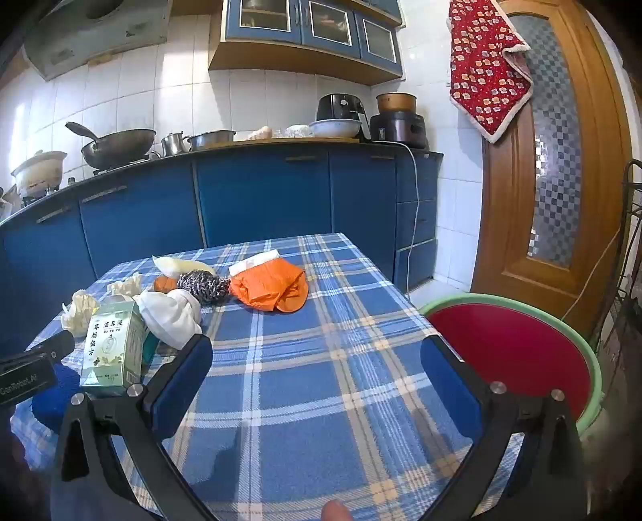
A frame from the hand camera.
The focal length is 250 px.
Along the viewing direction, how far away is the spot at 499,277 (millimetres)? Close to 1028 millimetres.
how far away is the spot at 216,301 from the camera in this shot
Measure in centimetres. Roughly 28.6 centimetres from the viewpoint.
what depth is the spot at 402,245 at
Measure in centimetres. The depth is 120.5 centimetres.
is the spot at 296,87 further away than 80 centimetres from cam Yes.
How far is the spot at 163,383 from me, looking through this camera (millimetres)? I'd say 66 millimetres.
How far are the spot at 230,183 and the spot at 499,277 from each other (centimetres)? Straight line: 129.2 centimetres.
